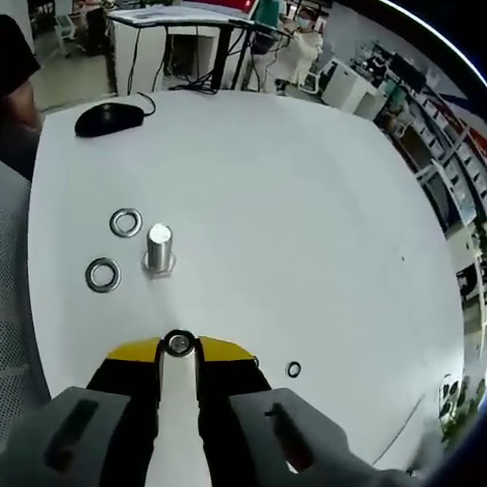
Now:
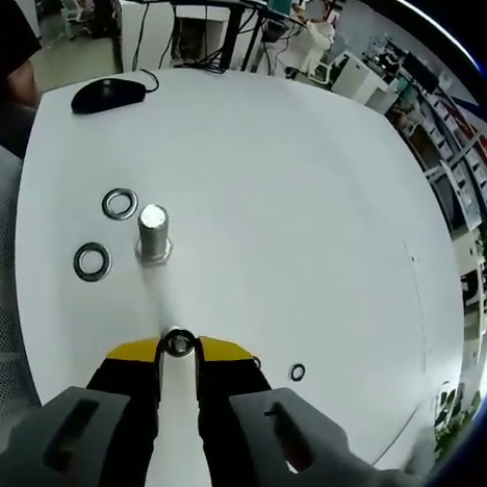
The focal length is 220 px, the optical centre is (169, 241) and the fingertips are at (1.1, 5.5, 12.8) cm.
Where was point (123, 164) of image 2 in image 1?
[126, 186]
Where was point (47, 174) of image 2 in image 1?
[55, 195]
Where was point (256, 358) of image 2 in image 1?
[256, 358]
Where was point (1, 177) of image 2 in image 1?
[11, 197]
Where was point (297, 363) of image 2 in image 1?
[292, 361]
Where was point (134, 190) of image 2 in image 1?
[138, 210]
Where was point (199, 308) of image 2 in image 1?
[200, 313]
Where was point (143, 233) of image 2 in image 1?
[150, 249]
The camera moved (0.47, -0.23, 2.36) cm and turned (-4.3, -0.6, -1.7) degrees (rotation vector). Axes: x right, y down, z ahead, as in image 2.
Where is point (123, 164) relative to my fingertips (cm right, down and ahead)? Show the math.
In image 1: (126, 186)
Lens distortion: small
With the camera's turn undone = (126, 186) rotated by (4.3, 0.6, 1.7) degrees = (129, 167)
Disparity in x = 129 - 123 = 6 px, too small to triangulate
Depth ≈ 23.1 cm
Right of the camera ≈ -5.2 cm
Down from the camera ≈ -8.6 cm
From the fingertips = (right, down, depth) - fingertips = (-5.2, -8.6, 23.1) - (1.1, 5.5, 12.8) = (-6.3, -14.1, 10.3) cm
If I closed now, would that point be between the fingertips? no
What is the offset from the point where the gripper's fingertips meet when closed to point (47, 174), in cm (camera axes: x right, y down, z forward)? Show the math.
In image 1: (55, 195)
Lens distortion: too large to triangulate
Depth ≈ 22.4 cm
Right of the camera ≈ -14.6 cm
Down from the camera ≈ -8.0 cm
From the fingertips = (right, down, depth) - fingertips = (-14.6, -8.0, 22.4) - (1.1, 5.5, 12.8) = (-15.7, -13.5, 9.6) cm
If I closed now, would that point be between the fingertips? no
